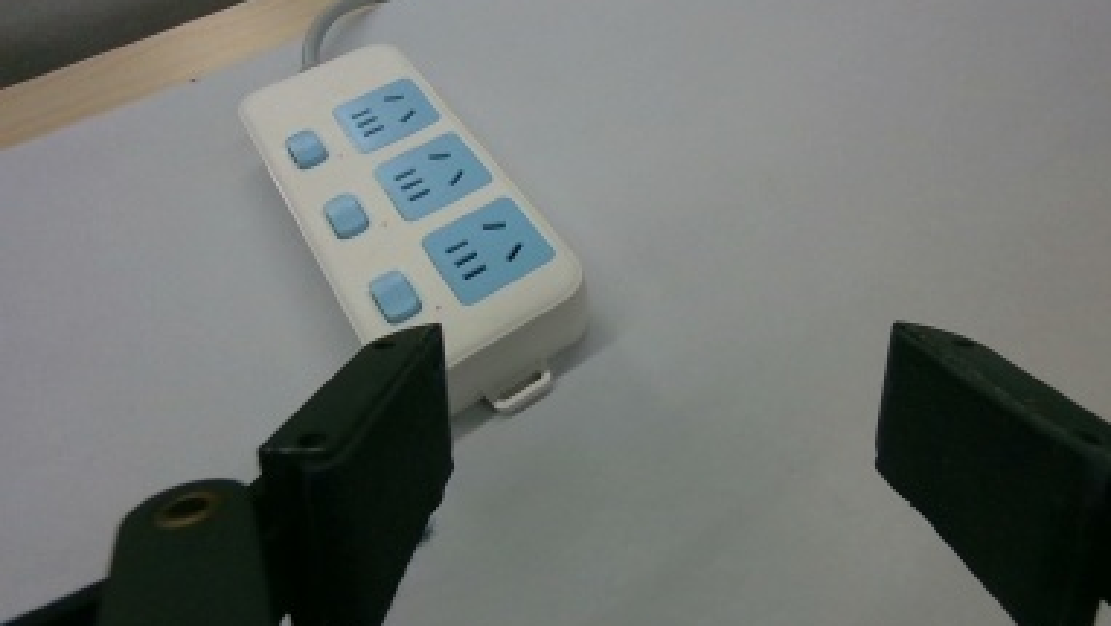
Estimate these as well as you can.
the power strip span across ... 72 millimetres
